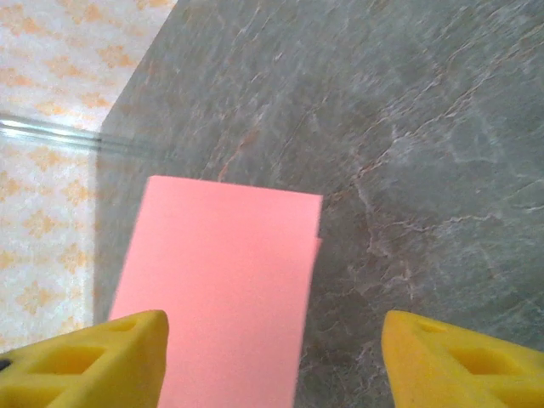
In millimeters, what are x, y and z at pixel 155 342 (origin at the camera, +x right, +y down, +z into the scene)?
(-30, 36, 83)

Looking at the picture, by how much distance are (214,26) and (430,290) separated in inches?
12.80

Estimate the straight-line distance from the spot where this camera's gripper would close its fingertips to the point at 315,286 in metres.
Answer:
0.12

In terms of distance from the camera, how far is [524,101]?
5.30 inches

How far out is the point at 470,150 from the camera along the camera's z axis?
0.488 ft

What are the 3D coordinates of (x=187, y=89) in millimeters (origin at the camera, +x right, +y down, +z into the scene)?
(-102, -130, 385)

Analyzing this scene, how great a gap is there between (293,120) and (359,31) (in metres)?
0.07

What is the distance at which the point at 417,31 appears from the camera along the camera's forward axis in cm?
17.3

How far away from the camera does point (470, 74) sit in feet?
0.50

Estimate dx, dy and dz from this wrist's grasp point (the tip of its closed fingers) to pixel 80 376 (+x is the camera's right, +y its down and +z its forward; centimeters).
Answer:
(-3.5, -0.4, -3.4)

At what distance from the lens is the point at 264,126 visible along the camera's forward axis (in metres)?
0.27

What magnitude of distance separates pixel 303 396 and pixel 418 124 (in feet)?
0.59

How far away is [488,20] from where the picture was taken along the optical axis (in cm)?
14.7

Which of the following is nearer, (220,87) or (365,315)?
(365,315)

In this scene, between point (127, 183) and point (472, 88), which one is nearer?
point (472, 88)

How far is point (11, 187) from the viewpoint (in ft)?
2.10

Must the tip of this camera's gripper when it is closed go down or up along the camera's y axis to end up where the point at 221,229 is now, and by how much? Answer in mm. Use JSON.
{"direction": "up", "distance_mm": 24}

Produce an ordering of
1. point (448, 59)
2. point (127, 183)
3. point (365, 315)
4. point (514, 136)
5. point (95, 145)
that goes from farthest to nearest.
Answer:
point (95, 145) → point (127, 183) → point (365, 315) → point (448, 59) → point (514, 136)

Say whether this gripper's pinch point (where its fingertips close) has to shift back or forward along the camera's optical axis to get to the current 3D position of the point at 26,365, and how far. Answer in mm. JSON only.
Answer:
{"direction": "back", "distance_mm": 31}

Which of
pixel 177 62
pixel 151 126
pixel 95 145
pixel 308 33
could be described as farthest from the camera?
pixel 95 145

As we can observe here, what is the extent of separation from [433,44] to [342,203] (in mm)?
96

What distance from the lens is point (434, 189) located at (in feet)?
0.52

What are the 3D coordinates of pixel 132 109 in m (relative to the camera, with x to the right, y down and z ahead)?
(-0.238, -0.153, 0.550)

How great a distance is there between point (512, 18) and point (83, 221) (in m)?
0.77

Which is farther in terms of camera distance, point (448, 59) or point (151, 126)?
point (151, 126)

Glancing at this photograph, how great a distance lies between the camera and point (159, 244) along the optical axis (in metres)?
0.14

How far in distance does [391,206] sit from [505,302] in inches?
2.58
